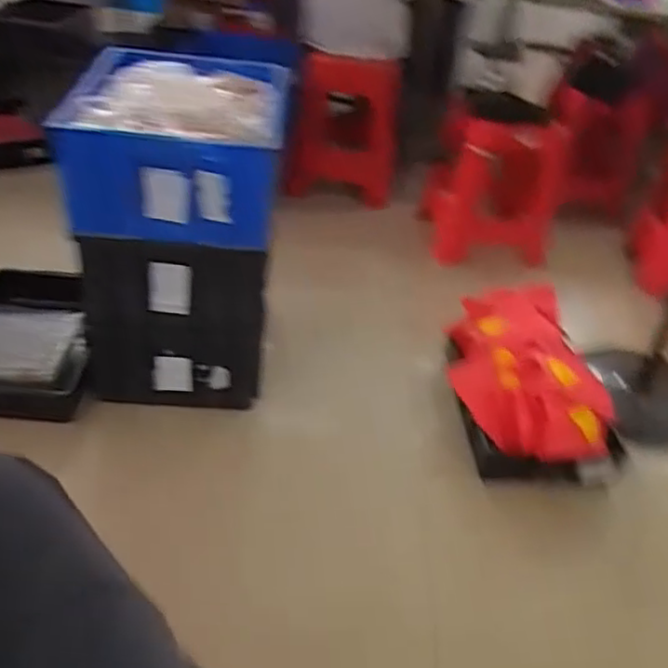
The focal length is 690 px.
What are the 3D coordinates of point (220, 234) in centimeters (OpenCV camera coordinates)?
(-23.2, -20.4, 142.2)

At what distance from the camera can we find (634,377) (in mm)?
2093

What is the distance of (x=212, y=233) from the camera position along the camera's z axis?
1420 mm

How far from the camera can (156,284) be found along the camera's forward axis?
4.907 feet

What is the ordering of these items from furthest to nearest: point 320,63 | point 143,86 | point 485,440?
point 320,63
point 485,440
point 143,86

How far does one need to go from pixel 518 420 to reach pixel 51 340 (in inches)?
45.63

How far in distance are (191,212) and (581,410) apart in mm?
943

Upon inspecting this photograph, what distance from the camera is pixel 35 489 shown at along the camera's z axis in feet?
0.814

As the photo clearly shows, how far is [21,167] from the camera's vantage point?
8.667 ft

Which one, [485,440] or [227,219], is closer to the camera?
[227,219]

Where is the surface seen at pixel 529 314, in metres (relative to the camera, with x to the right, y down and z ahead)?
(0.510, -0.050, 1.801)

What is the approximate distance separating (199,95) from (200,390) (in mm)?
674

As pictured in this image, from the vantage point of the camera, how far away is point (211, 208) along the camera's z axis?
4.508 feet

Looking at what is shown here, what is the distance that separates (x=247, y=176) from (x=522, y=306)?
845mm

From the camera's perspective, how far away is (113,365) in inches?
65.36

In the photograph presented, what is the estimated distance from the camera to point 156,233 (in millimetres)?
1427

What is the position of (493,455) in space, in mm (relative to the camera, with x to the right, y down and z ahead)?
(382, 291, 1658)

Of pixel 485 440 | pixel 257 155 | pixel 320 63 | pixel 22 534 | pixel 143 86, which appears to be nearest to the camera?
pixel 22 534

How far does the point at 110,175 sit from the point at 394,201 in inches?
49.06

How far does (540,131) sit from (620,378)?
82.3 centimetres

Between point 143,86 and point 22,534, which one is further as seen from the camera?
point 143,86

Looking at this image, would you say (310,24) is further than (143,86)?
Yes

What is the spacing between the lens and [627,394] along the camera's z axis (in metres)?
2.024
